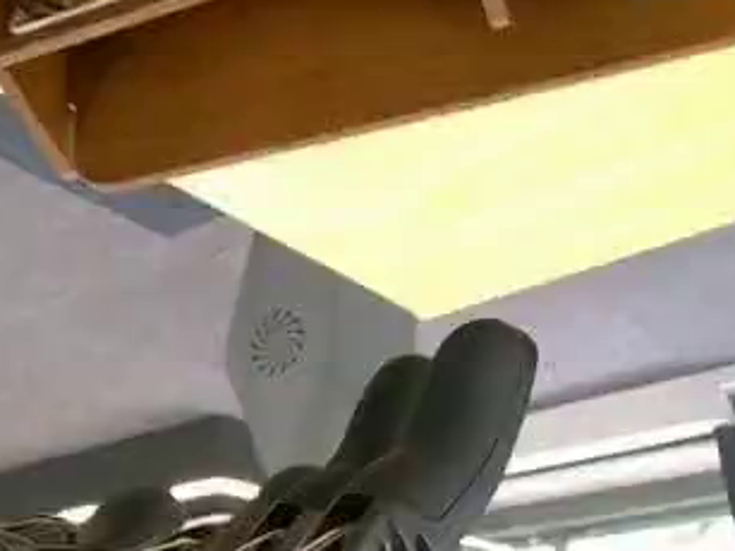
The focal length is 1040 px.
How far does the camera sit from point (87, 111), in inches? about 9.1 inches
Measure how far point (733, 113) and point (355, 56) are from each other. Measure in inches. about 12.9 inches
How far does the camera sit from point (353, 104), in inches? about 8.3 inches
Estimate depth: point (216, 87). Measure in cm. about 22.1 centimetres
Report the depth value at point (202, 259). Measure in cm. about 209.9 centimetres
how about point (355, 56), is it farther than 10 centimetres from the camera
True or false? true
